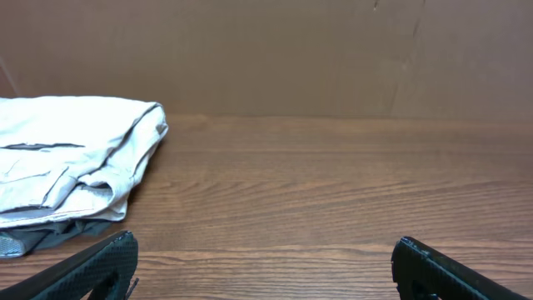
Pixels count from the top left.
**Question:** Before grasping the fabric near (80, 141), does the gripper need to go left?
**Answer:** Yep

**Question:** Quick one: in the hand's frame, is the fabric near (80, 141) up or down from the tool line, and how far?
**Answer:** 7.2 centimeters down

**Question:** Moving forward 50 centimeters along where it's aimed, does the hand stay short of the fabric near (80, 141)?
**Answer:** Nope

